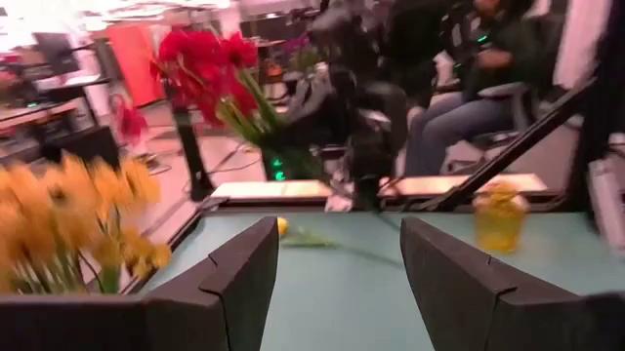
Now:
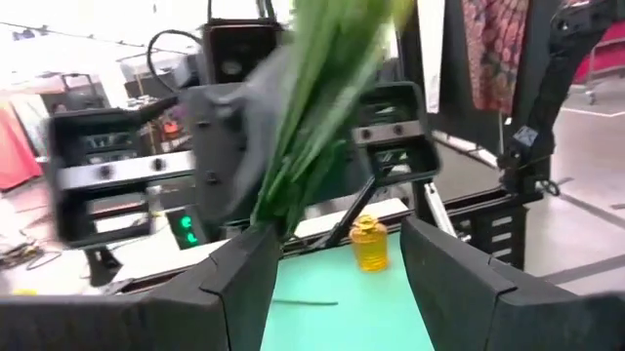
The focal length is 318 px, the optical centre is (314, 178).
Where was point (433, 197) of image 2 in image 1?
[596, 180]
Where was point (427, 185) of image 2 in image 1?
[592, 165]
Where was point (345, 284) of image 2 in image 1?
hidden
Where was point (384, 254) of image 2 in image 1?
[513, 236]
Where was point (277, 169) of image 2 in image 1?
moved
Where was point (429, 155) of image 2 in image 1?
moved
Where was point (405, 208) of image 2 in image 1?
[546, 187]
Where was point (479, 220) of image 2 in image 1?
out of view
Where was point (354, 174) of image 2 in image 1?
moved
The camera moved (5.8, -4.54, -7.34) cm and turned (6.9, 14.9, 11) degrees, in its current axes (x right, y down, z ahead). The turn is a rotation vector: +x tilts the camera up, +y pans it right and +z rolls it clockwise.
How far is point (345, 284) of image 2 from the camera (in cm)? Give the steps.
Same point in image 1: hidden, so can't triangulate
Depth ≈ 59.7 cm
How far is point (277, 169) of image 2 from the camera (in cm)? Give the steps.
Same point in image 1: it moved, so can't triangulate
Depth ≈ 9.8 cm
